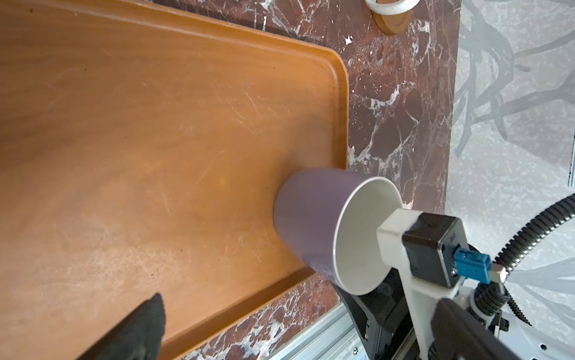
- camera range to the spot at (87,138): 6.4 inches
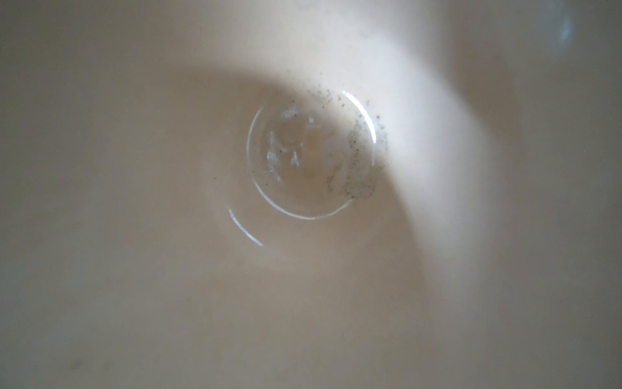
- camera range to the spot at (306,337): 2.5 inches
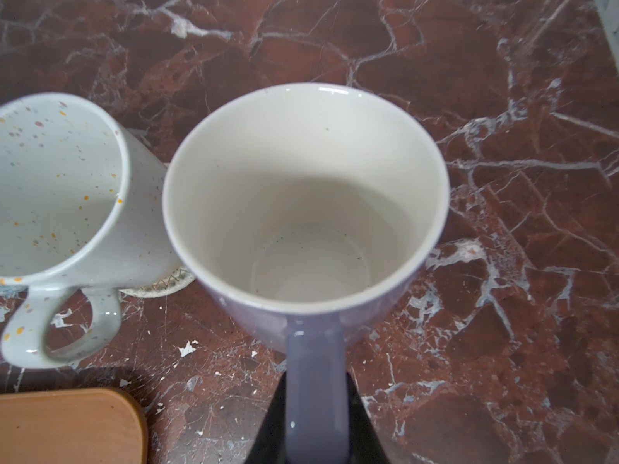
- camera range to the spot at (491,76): 10.0 inches
